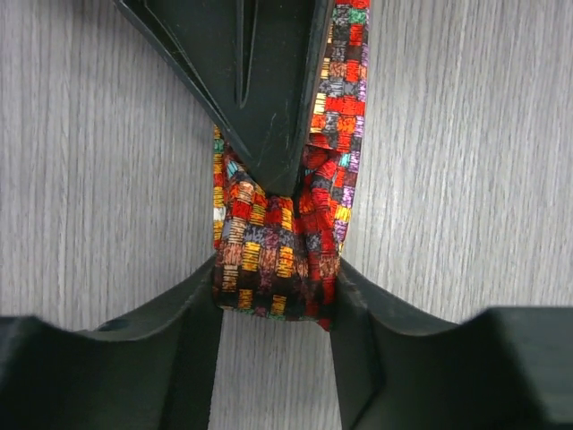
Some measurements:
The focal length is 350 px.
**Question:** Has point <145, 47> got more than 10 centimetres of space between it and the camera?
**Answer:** Yes.

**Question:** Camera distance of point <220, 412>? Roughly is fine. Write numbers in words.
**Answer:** Sixteen centimetres.

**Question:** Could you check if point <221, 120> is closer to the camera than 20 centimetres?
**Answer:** Yes.

